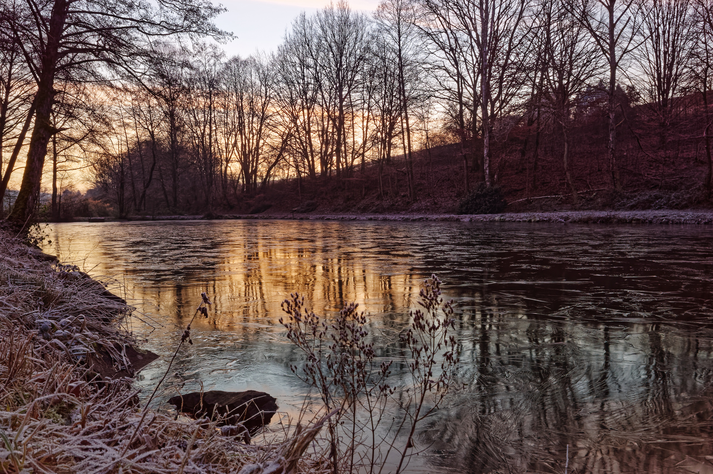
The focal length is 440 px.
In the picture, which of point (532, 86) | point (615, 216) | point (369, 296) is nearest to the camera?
point (369, 296)

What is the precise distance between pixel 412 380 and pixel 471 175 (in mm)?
29273

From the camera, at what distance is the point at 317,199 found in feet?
130

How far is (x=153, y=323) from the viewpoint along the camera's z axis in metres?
4.87

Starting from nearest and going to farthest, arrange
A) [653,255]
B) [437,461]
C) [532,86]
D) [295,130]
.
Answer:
[437,461]
[653,255]
[532,86]
[295,130]

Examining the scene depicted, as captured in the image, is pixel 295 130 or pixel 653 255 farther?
pixel 295 130

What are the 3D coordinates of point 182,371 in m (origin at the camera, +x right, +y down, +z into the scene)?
(-1.37, 1.06, 3.46)

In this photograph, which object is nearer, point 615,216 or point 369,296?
point 369,296

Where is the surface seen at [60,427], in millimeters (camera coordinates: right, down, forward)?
(-1080, 697, 1607)

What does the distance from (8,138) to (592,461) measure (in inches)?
764

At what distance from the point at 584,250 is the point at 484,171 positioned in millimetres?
17668

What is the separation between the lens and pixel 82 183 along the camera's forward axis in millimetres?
52344

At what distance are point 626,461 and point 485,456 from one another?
68cm

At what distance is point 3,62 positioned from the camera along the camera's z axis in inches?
412

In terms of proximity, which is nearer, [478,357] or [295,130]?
[478,357]

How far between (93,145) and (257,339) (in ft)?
57.0

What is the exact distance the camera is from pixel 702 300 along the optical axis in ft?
17.4

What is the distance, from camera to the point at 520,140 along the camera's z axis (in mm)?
32281

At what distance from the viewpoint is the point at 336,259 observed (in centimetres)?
995

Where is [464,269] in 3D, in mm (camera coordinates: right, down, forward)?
(2041, 609, 8297)

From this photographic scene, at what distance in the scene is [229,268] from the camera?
9047mm

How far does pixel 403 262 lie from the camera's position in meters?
9.23

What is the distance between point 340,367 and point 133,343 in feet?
7.23
